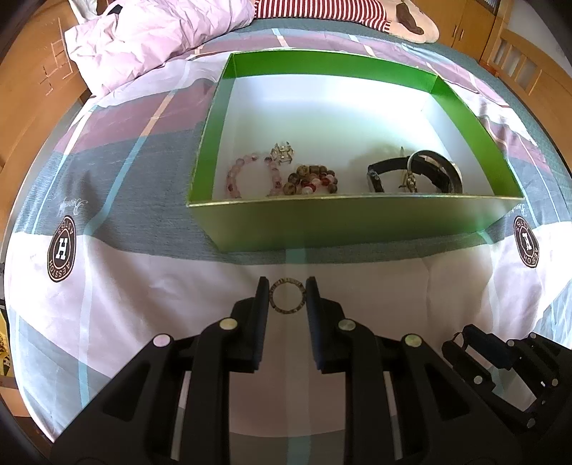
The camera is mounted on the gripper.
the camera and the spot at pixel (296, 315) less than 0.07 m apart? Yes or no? no
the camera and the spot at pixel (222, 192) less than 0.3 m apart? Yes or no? yes
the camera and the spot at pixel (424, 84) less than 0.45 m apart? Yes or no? yes
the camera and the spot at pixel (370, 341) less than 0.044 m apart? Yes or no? no
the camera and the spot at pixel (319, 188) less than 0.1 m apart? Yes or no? no
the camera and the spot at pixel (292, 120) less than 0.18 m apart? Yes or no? no
